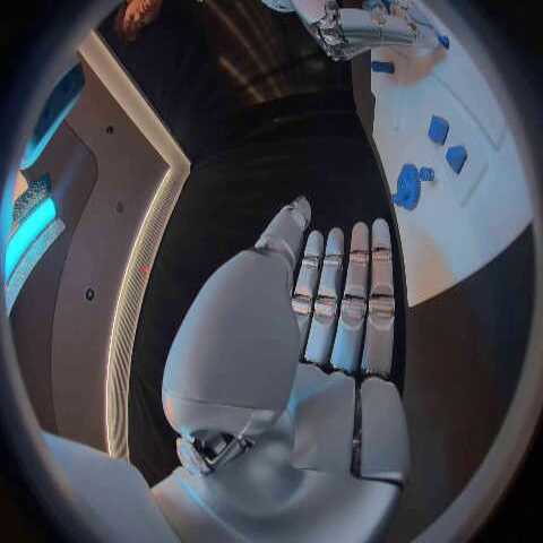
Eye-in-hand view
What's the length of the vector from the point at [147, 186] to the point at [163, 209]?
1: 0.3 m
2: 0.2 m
1: 0.3 m
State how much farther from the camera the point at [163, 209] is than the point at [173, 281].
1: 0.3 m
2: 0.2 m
1: 0.3 m
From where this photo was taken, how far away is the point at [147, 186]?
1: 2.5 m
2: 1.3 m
2: 1.3 m
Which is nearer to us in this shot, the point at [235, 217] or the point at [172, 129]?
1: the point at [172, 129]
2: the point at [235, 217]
2: the point at [235, 217]
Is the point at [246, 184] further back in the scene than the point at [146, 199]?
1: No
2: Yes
1: No
